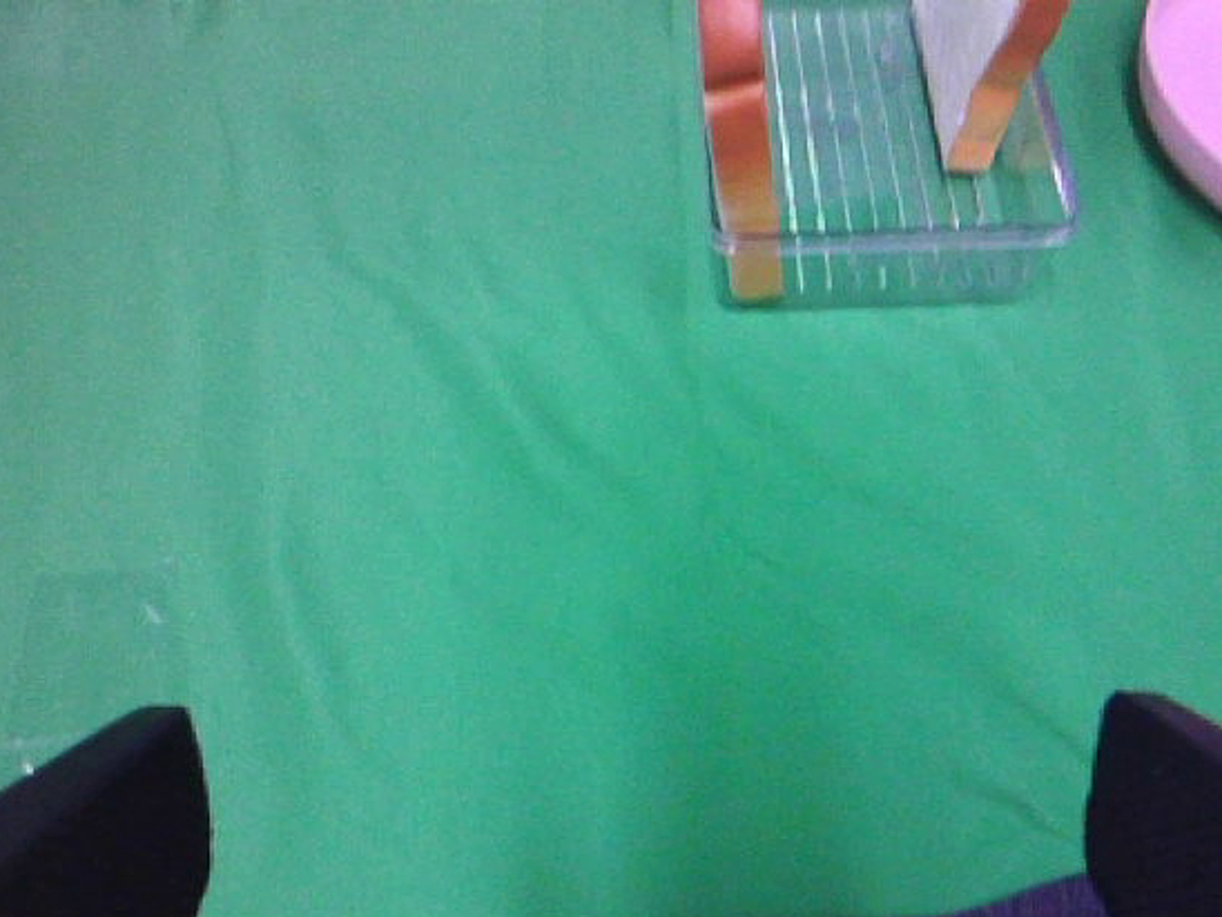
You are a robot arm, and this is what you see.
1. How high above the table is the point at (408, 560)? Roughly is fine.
0 in
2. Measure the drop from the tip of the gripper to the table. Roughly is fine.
9 in
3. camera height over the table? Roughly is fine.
14 in
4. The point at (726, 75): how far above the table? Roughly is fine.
4 in
